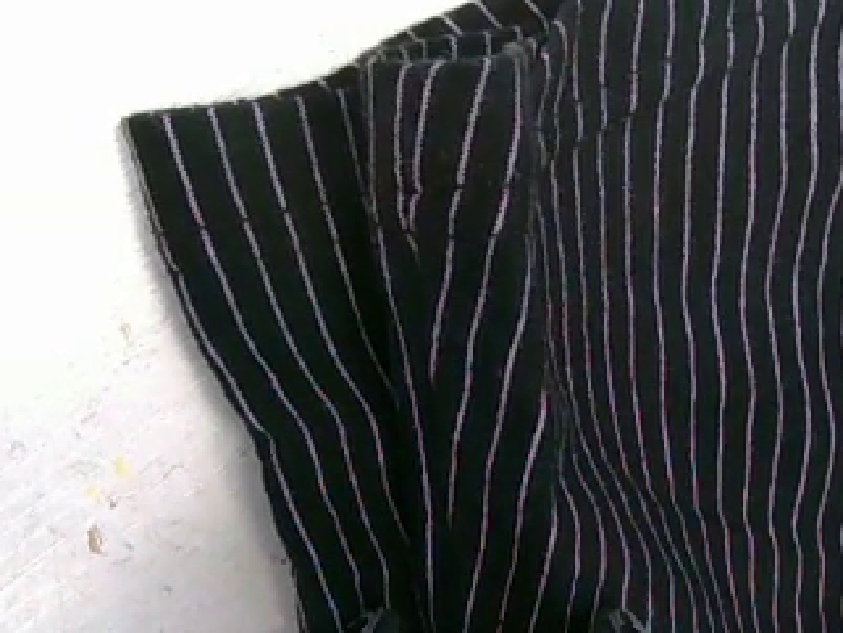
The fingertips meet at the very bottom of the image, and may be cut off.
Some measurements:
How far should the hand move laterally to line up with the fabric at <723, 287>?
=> 3.5cm right, roughly.
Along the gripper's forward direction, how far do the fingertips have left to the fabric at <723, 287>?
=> I'd say 4.6cm.
